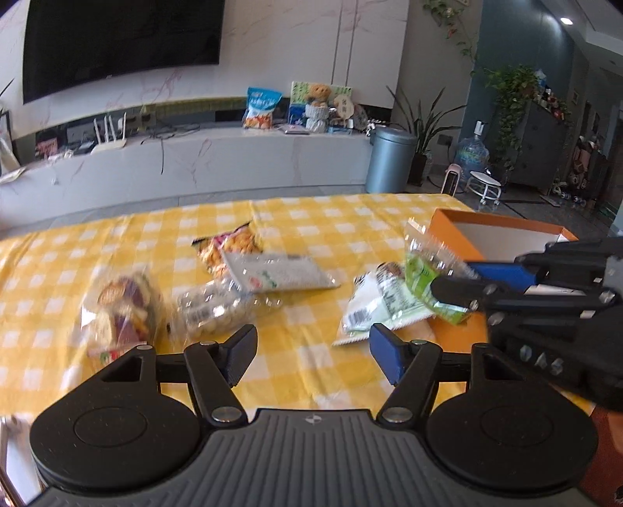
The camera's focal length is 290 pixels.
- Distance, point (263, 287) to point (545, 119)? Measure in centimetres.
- 308.1 cm
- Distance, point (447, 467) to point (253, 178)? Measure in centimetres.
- 154.1 cm
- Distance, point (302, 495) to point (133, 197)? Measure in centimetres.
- 156.1 cm
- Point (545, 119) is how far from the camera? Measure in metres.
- 1.858 m
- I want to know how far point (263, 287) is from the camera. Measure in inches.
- 11.0 in
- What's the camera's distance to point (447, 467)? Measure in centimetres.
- 4.3 cm
